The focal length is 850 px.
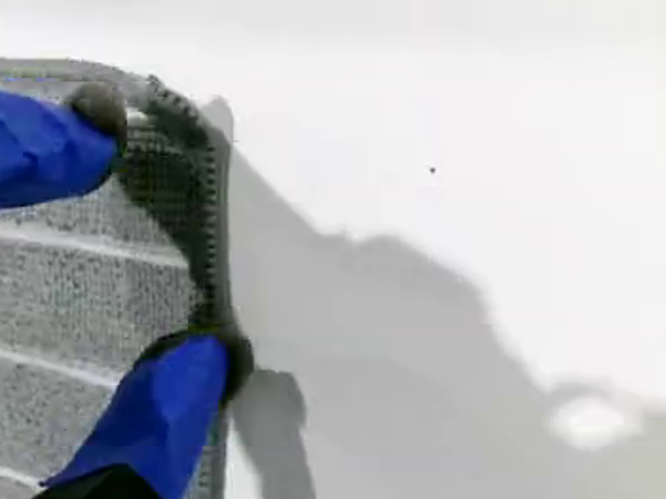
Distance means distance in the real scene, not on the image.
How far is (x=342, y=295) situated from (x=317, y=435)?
25mm

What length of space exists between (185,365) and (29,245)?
6.1 centimetres

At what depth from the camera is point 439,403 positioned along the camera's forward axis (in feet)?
0.424

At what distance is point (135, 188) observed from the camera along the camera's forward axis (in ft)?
0.496

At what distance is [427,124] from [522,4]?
20mm

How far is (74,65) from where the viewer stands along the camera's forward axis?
152mm

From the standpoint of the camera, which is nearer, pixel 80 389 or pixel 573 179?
pixel 573 179

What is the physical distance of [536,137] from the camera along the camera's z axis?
0.117m

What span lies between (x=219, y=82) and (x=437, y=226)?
0.143 feet

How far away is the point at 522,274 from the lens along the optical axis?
121 millimetres

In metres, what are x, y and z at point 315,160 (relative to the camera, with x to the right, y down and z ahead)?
(-0.003, -0.014, 0.134)

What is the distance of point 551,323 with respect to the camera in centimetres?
12.0

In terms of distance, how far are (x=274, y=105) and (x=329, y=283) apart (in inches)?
1.16

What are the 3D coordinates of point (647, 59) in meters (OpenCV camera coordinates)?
(0.039, -0.023, 0.109)

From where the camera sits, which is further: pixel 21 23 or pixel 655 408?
pixel 21 23

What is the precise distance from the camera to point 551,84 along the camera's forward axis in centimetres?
11.5

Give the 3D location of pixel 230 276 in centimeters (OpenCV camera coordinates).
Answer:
(-1.7, 0.4, 14.4)

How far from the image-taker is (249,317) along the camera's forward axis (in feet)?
0.470

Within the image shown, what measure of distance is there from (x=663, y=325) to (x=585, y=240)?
1.5cm

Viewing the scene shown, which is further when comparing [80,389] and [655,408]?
[80,389]

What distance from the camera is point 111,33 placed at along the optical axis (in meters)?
0.149
